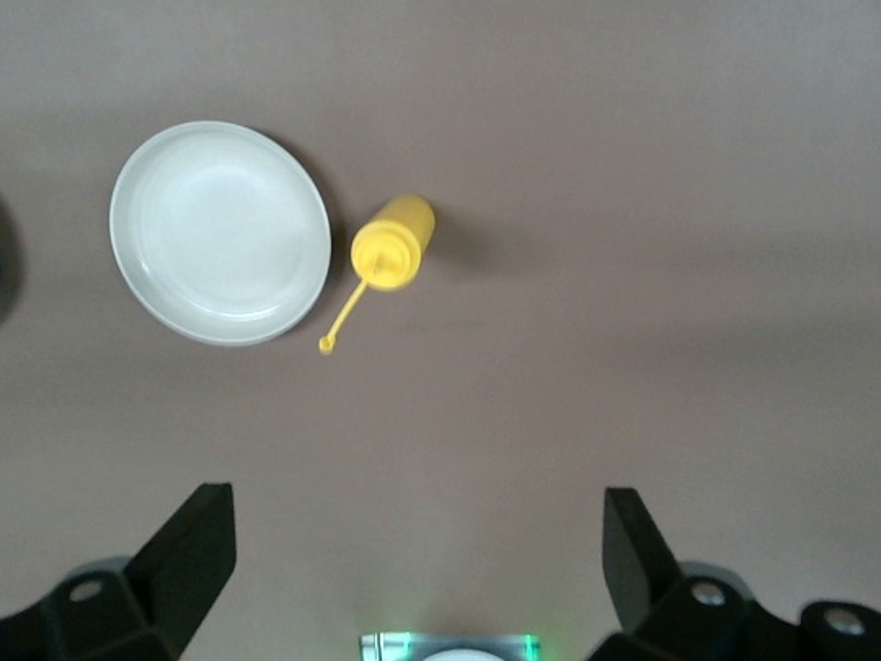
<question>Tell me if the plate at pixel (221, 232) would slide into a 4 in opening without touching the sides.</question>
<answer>no</answer>
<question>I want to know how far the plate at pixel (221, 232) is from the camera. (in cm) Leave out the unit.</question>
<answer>57.3</answer>
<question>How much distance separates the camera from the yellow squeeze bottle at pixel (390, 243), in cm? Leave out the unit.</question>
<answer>42.1</answer>
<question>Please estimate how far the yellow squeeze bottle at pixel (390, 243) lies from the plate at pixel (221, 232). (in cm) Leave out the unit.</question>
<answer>23.1</answer>
